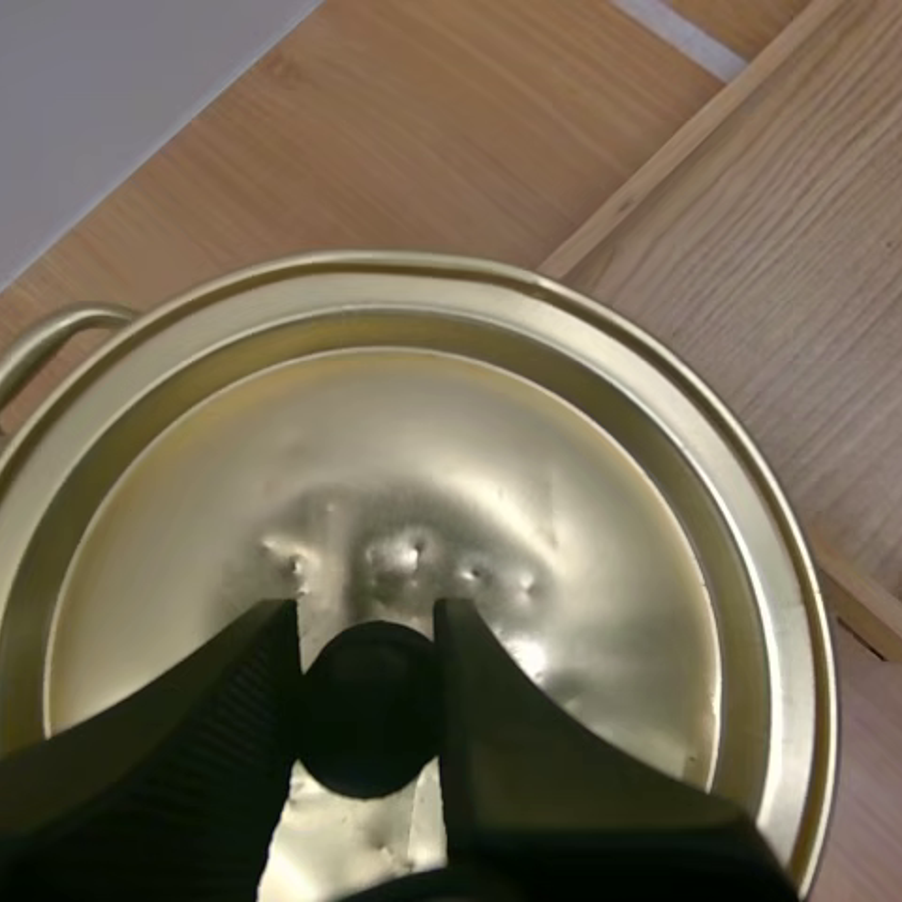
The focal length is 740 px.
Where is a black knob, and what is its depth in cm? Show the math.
Location: (373, 713)
Opposite edges: (368, 622), (368, 799)
Span in pixels = 799 - 622 = 177 px
Physical span ≈ 2.8 cm
Depth = focal length * physical span / span in pixels = 740 * 2.8 / 177 = 11.7 cm
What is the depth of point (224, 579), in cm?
14.8
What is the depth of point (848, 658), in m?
0.22
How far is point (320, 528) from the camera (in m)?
0.15
